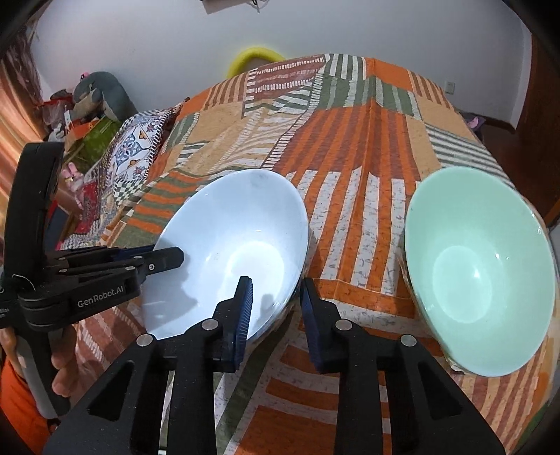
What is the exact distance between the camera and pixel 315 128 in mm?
276

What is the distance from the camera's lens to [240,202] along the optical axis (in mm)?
177

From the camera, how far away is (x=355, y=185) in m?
0.174

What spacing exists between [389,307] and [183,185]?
29.8cm

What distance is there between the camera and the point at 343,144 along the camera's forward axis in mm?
229

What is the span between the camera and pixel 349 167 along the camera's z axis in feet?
0.637

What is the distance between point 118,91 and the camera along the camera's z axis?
0.896 metres

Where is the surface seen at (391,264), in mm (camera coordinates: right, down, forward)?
(83, 23, 137)

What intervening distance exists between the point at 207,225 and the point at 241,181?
0.051 m

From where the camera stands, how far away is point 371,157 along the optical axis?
19.8cm

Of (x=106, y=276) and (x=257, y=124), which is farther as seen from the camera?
(x=257, y=124)

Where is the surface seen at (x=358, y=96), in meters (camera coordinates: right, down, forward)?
(0.147, -0.236, 0.301)

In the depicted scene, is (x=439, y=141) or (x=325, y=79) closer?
(x=439, y=141)

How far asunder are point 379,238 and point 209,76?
1.369 m

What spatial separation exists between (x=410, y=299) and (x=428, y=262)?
0.030 m

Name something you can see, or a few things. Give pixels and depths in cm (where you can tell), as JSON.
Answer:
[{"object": "blue patterned fabric", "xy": [137, 147], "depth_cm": 49.1}, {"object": "yellow ring", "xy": [255, 56]}, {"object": "mint-green bowl", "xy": [480, 269]}, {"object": "pale blue-white bowl", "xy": [238, 238], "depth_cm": 18.3}, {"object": "cloth", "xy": [350, 139], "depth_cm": 23.0}]

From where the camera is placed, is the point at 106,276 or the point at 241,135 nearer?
the point at 106,276

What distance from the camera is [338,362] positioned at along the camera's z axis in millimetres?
64
